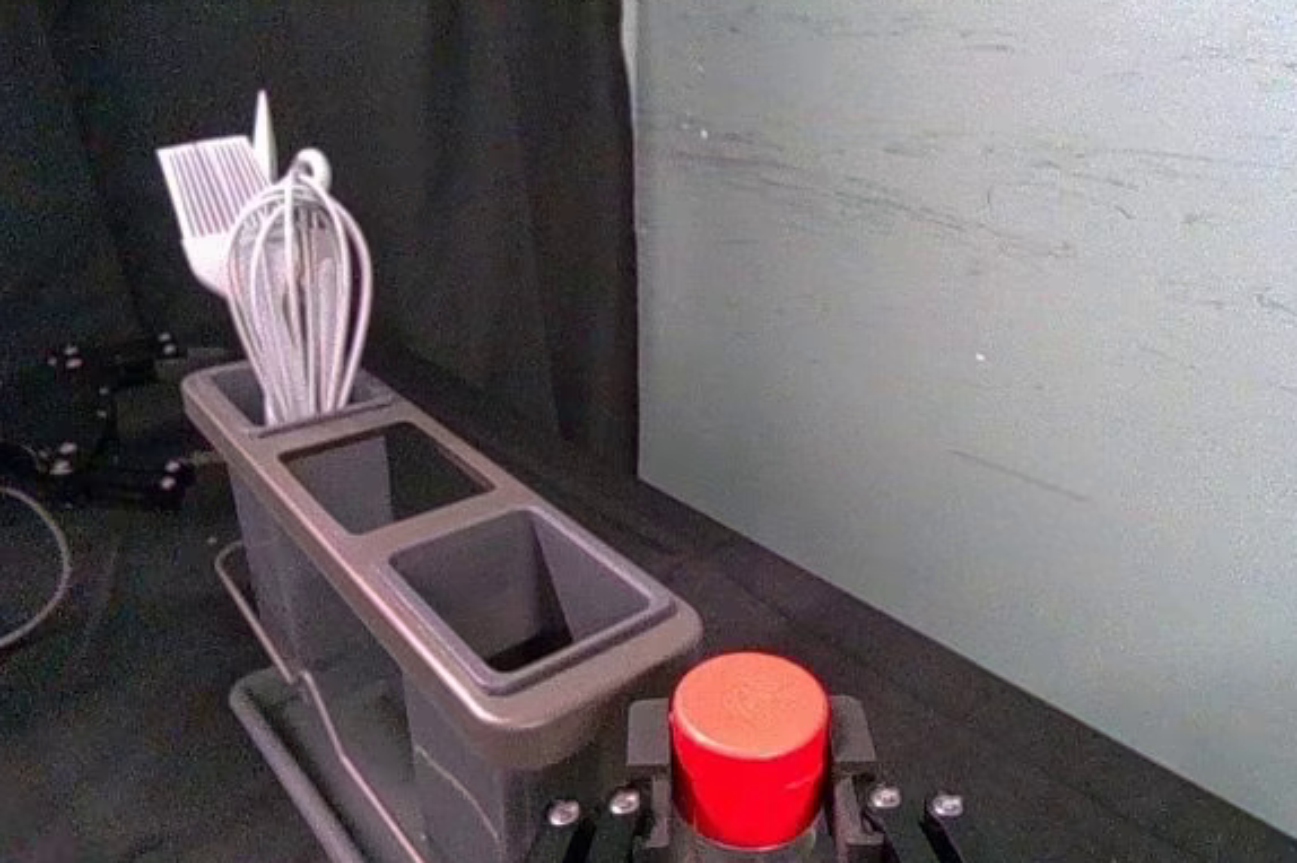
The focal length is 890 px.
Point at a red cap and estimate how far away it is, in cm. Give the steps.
Location: (749, 712)
Opposite edges: (750, 654), (750, 846)
Span in the image = 846 - 654 = 192 px
Actual span ≈ 2.8 cm
Depth = focal length · actual span / span in the image = 890 · 2.8 / 192 = 13.0 cm
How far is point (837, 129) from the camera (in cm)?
76.7
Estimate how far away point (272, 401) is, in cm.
31.0
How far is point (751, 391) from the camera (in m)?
0.93
